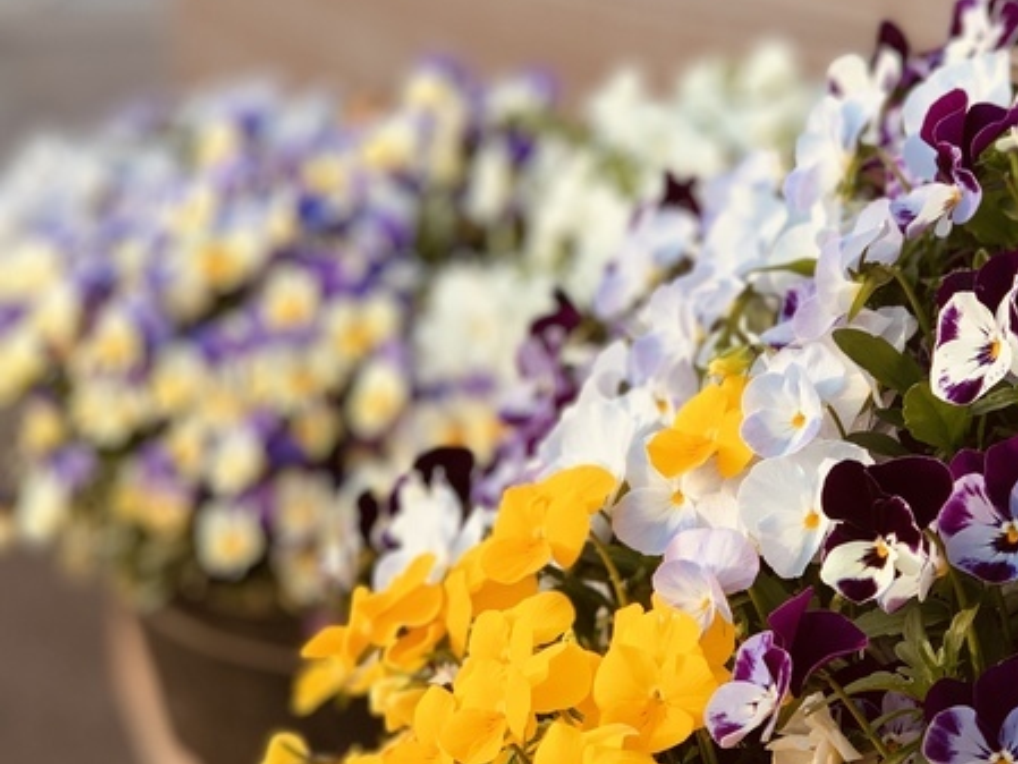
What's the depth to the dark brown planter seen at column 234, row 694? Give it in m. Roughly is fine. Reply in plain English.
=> 1.4 m from the camera.
